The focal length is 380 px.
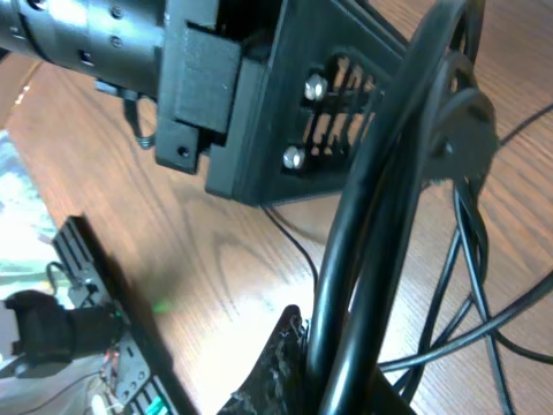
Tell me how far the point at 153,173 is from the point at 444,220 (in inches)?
16.20

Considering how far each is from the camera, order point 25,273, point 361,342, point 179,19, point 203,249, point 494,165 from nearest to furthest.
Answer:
point 361,342 < point 179,19 < point 494,165 < point 203,249 < point 25,273

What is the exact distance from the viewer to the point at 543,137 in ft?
1.023

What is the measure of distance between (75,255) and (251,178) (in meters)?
0.585

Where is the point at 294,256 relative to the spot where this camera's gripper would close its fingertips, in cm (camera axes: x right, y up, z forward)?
(1.3, -2.1, 33.2)

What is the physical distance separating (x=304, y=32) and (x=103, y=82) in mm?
95

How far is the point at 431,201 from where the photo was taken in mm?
355

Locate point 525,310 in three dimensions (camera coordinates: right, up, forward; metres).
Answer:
(0.212, -0.088, 0.298)

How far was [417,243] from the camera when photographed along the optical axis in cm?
35.7

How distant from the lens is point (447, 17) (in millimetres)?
74

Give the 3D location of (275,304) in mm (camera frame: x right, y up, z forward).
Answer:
(1, -111, 431)

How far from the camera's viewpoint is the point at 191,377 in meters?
0.479

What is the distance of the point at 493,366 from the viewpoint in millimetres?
308

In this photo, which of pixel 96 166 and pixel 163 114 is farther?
pixel 96 166

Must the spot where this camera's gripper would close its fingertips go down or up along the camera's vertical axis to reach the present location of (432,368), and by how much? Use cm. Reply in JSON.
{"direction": "down", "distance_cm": 11.5}

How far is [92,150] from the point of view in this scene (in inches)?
25.87

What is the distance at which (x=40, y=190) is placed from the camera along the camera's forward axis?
28.41 inches

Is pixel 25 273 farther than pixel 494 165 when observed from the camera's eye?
Yes

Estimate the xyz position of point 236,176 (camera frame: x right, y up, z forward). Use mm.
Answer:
(-11, 9, 109)

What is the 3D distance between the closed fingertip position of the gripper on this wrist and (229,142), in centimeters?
5.8

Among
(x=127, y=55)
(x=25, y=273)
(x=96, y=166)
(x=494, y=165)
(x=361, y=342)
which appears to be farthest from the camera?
(x=25, y=273)

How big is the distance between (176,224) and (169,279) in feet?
0.248

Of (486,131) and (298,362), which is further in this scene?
(486,131)

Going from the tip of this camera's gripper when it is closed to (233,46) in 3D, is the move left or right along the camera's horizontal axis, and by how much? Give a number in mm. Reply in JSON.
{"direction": "left", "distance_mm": 19}

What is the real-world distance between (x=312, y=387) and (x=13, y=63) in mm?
933

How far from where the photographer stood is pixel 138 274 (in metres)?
0.556
